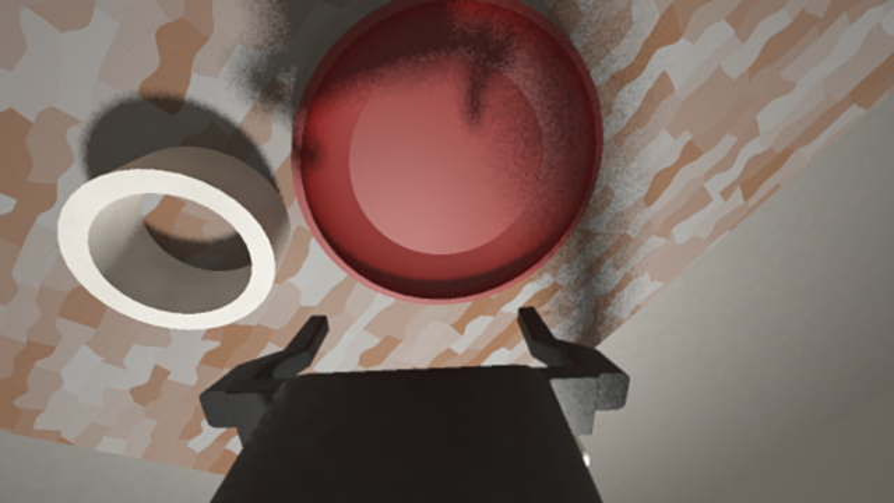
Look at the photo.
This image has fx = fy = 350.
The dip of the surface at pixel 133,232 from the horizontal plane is 90 deg.
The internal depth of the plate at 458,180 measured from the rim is 2.5 centimetres.
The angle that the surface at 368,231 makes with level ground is 23 deg.
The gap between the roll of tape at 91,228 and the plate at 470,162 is 1.6 centimetres.
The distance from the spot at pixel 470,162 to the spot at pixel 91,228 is 21.3 centimetres.
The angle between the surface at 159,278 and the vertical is 0 deg.
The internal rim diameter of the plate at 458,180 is 18.8 centimetres.
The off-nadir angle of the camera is 31 deg.
